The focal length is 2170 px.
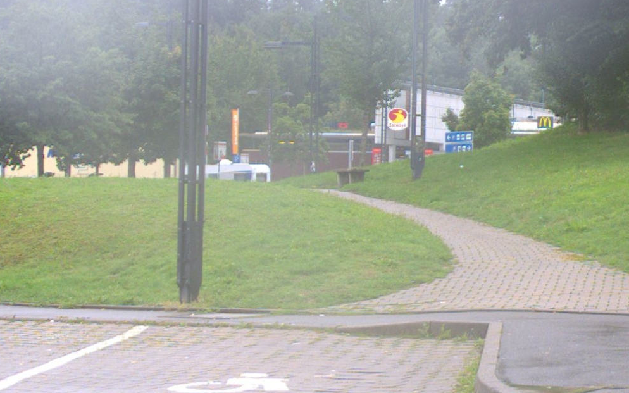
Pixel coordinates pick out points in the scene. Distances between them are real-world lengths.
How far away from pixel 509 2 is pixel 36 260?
98.1 ft

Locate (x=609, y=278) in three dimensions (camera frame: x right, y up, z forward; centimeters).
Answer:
(328, -90, 2401)

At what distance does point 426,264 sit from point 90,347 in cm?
693

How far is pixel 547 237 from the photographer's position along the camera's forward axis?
30993 mm

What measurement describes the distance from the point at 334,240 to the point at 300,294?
122 inches

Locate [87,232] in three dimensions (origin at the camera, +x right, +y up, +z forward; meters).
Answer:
(-2.97, -0.46, 28.38)

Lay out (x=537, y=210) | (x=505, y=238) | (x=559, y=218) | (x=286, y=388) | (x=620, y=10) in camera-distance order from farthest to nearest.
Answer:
(x=620, y=10) → (x=537, y=210) → (x=559, y=218) → (x=505, y=238) → (x=286, y=388)

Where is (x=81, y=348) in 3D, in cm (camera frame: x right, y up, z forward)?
(-205, -133, 1916)

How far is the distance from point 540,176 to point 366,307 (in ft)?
60.7

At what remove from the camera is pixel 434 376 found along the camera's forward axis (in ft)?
53.5

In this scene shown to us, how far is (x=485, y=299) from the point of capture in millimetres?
22456

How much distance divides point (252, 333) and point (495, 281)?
4727mm

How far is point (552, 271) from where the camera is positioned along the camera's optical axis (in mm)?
24821

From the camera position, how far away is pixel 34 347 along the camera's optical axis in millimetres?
19263

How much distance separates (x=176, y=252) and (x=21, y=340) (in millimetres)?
7002

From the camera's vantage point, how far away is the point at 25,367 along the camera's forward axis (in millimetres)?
17447

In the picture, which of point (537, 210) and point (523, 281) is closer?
point (523, 281)

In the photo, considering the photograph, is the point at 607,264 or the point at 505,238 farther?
the point at 505,238

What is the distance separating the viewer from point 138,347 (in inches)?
749

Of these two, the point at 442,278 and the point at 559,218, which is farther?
the point at 559,218

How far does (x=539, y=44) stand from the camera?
4905 cm

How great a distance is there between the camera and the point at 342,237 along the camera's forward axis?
87.8ft

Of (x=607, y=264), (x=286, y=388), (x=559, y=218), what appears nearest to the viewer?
(x=286, y=388)
